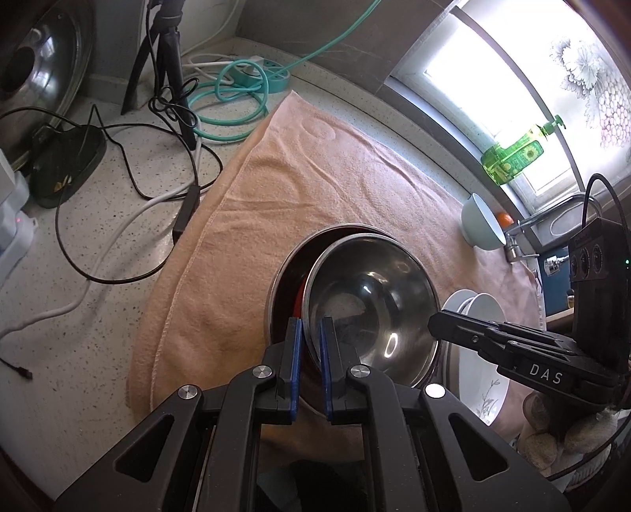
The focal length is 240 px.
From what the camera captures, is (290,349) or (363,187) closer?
(290,349)

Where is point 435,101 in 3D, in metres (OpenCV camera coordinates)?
(0.328, -0.424, 0.475)

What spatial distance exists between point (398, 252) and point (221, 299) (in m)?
0.144

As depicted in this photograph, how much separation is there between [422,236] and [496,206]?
0.468 meters

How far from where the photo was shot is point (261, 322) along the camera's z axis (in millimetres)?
195

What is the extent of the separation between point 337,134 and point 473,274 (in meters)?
0.320

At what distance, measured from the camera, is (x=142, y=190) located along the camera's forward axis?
0.218 meters

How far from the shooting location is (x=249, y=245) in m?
0.214

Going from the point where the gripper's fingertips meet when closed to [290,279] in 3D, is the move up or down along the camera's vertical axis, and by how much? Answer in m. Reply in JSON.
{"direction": "up", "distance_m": 0.024}

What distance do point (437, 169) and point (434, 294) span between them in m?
0.482

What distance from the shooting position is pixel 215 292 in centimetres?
18.7

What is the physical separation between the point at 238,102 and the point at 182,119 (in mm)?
143

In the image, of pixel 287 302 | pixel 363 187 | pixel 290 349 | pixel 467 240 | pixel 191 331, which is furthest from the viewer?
pixel 467 240

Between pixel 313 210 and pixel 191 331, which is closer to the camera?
pixel 191 331

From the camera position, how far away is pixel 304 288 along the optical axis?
0.131 metres

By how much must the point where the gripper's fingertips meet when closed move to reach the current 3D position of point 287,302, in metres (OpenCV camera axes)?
(-0.014, -0.012, 0.006)

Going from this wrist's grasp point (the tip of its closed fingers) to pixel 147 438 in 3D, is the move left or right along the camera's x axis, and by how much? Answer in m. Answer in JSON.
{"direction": "left", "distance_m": 0.047}

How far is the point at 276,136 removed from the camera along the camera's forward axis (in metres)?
0.269

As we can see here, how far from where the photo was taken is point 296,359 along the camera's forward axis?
8.7 centimetres

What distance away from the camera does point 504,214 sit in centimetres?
53.7

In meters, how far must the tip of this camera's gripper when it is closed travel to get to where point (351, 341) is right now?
0.051

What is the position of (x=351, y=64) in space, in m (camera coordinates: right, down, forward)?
(0.084, -0.420, 0.383)

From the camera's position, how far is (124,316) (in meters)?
0.172

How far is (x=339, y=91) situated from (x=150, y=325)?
546mm

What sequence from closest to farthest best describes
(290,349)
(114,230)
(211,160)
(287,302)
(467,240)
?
(290,349)
(287,302)
(114,230)
(211,160)
(467,240)

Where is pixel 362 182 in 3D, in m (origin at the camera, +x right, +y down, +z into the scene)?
(0.067, -0.105, 0.305)
